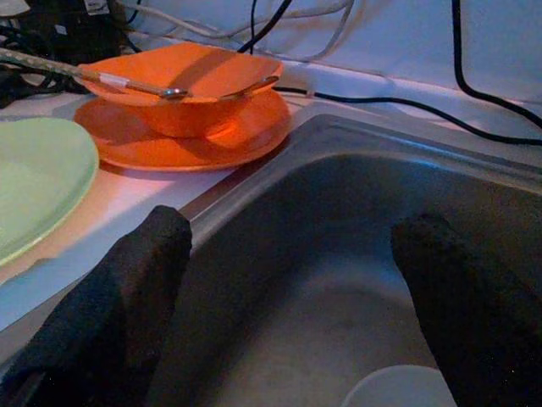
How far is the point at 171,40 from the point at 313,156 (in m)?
0.367

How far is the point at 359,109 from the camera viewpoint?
16.51 inches

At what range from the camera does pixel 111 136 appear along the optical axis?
33.5 centimetres

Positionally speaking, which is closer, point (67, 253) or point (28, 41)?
point (67, 253)

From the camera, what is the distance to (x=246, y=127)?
13.90 inches

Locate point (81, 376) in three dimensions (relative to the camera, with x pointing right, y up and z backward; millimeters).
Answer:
(-30, -28, -54)

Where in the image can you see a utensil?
(128, 82)

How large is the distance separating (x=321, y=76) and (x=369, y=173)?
6.65 inches

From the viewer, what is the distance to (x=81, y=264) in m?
0.214

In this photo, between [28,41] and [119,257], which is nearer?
[119,257]

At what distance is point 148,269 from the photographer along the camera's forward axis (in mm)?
71

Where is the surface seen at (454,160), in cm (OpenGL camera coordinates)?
(18.5, 3.9, -33.5)

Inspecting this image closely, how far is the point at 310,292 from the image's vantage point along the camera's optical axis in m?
0.387

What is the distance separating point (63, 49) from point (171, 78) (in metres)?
0.259

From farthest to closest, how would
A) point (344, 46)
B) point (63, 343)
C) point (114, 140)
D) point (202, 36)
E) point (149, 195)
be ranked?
point (202, 36) → point (344, 46) → point (114, 140) → point (149, 195) → point (63, 343)

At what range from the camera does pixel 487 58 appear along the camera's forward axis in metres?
0.343

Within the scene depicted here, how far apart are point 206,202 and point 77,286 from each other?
0.671 ft

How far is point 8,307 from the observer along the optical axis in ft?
0.616
